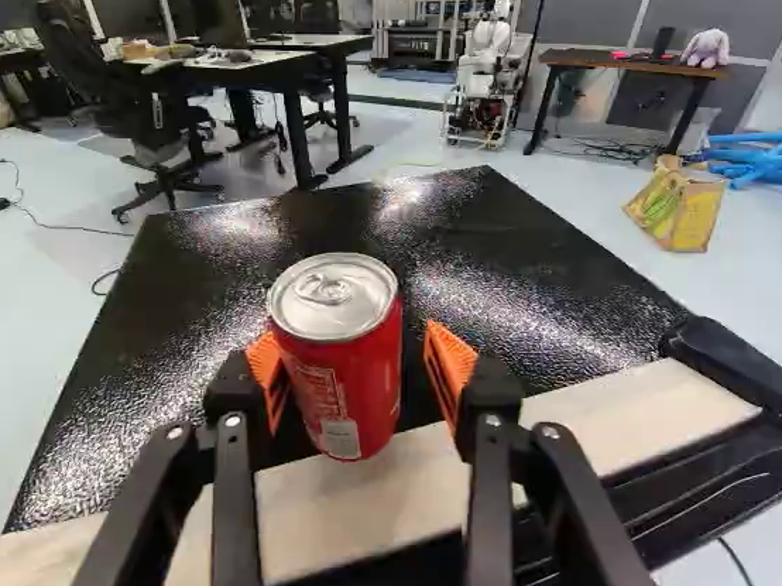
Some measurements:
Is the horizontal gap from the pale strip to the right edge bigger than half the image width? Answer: no
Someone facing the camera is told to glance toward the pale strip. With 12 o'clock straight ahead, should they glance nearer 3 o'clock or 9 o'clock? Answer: 9 o'clock
